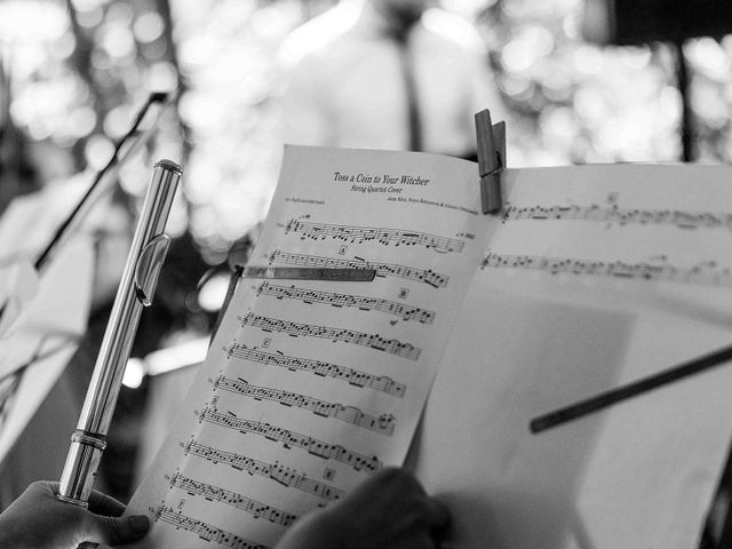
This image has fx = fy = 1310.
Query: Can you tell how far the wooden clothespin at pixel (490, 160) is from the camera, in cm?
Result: Roughly 89.0 cm.
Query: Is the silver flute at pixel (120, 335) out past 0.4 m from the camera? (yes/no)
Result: Yes.
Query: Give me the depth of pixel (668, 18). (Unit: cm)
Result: It's about 131.6 cm away.
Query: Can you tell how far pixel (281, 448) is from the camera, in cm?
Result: Around 89.1 cm.
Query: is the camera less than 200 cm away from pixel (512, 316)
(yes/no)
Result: Yes.
